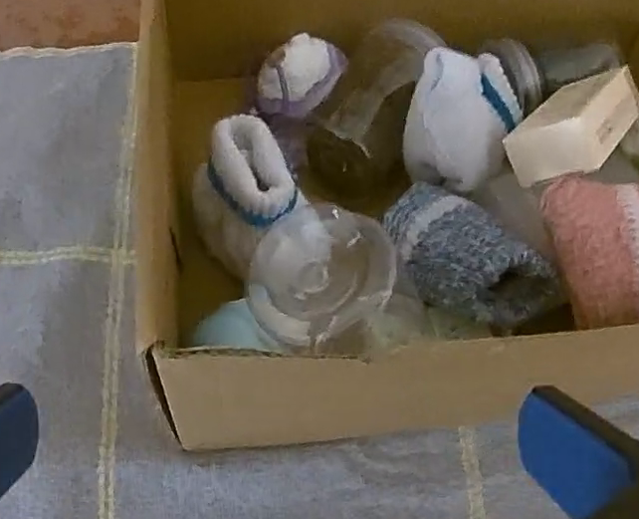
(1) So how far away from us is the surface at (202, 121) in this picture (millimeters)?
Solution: About 385 mm.
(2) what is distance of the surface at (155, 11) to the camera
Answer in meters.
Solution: About 0.283 m.
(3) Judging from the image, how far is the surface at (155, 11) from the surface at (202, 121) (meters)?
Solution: About 0.106 m.
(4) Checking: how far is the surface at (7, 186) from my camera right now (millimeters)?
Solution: About 355 mm.
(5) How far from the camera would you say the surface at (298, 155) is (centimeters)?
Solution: About 36.6 cm.
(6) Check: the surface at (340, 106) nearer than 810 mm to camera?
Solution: Yes.
